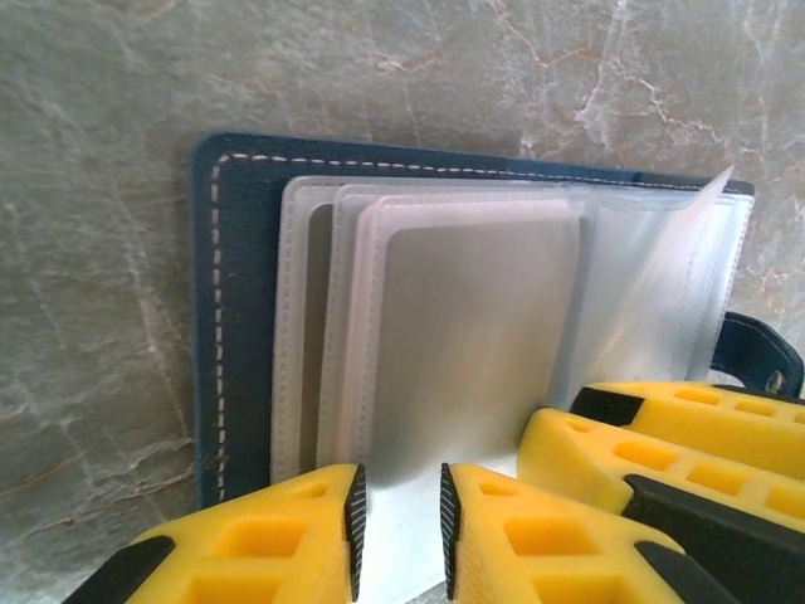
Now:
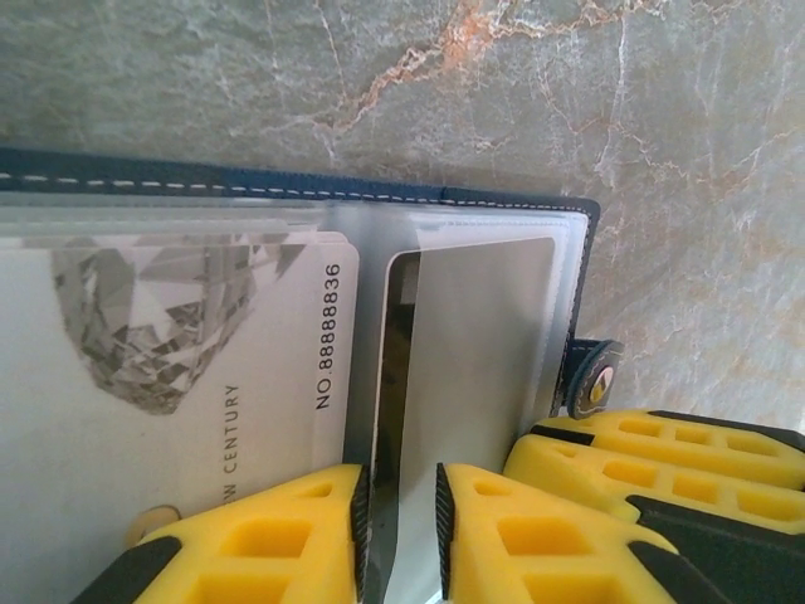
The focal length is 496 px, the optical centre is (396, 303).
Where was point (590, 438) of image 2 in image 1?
moved
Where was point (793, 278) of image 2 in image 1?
out of view
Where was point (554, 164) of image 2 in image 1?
[509, 103]
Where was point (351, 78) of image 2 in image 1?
out of view
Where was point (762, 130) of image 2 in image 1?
out of view
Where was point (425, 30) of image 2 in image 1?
out of view
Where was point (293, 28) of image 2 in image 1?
out of view
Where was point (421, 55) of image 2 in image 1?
out of view
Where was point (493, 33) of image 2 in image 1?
out of view
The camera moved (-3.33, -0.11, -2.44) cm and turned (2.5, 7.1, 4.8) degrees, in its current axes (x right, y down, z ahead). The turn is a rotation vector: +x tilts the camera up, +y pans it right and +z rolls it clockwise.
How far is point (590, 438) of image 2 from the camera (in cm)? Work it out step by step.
In image 1: it moved, so can't triangulate
Estimated depth ≈ 12.6 cm
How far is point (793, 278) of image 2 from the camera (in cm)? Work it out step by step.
In image 1: out of view, so can't triangulate
Estimated depth ≈ 33.0 cm
